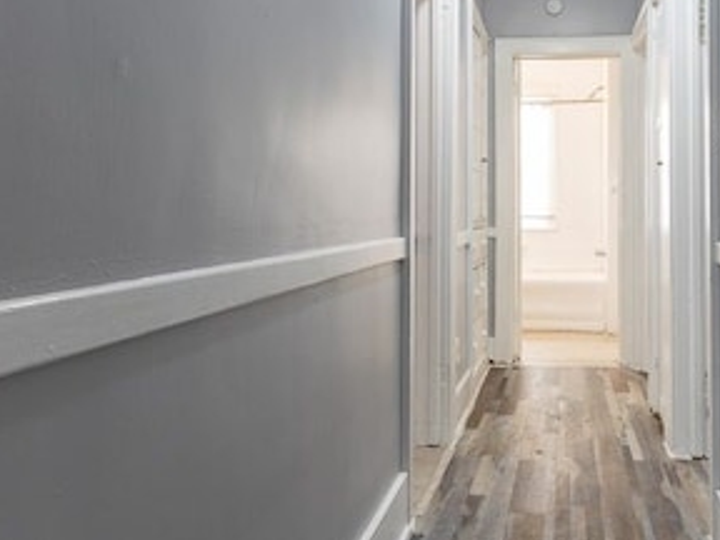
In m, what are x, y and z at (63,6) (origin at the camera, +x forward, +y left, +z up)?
(0.73, 0.26, 0.24)

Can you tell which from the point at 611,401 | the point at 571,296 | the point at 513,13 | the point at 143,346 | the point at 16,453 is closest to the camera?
the point at 16,453

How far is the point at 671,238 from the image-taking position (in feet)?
8.67

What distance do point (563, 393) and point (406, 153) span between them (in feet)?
6.73

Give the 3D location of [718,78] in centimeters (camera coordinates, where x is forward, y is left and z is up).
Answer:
(180, -96, 51)

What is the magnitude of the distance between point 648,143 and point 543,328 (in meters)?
3.15

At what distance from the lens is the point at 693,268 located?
2484 millimetres

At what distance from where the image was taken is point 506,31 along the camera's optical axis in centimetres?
411

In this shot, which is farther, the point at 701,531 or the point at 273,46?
the point at 701,531

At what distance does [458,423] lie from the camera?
313 centimetres

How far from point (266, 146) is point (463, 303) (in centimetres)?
228

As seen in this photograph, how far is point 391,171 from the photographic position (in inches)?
77.8

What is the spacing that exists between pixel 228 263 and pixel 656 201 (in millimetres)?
2420

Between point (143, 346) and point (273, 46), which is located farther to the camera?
point (273, 46)

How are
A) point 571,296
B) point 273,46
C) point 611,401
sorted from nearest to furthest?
1. point 273,46
2. point 611,401
3. point 571,296

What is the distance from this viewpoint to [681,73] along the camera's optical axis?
2491mm

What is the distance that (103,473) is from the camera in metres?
0.81

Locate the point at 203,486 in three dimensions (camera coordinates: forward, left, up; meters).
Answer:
(1.02, 0.19, -0.28)

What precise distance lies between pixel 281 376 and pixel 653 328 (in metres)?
2.43

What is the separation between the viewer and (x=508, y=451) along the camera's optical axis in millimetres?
2812

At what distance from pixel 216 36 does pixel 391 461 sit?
1320 mm

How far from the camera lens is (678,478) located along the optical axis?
2398 millimetres

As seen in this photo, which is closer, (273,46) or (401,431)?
(273,46)
